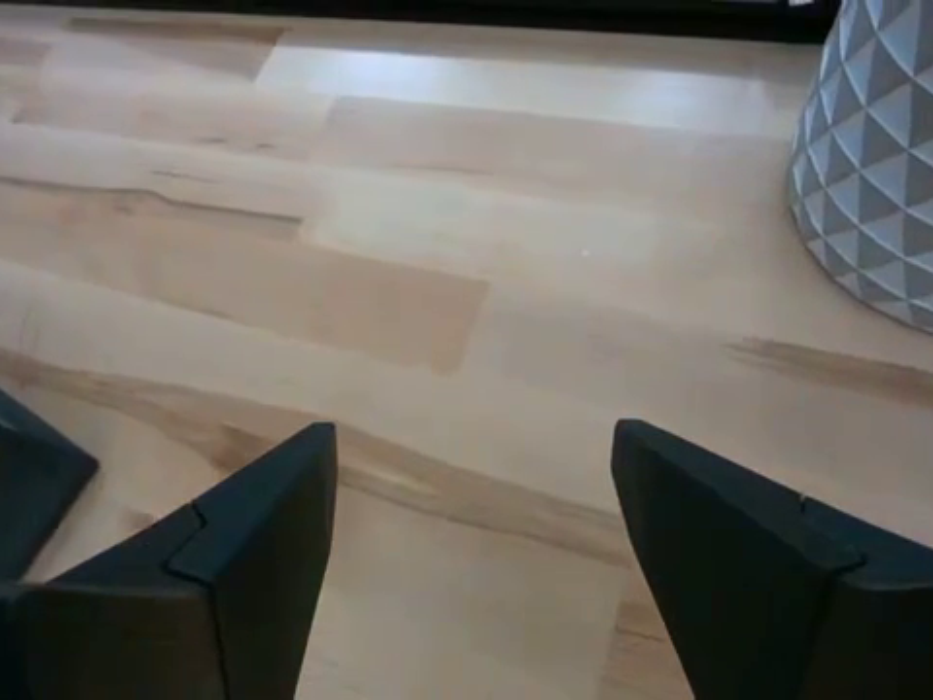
### Along the direction of approach, how far does the white patterned pot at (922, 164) lie ahead of the tips in m? Round it.
0.07

### Is the white patterned pot to the gripper's left or to its right?
right

### From the gripper's perspective, how far above or below its aim is the white patterned pot in m? Round it.
up: 0.04

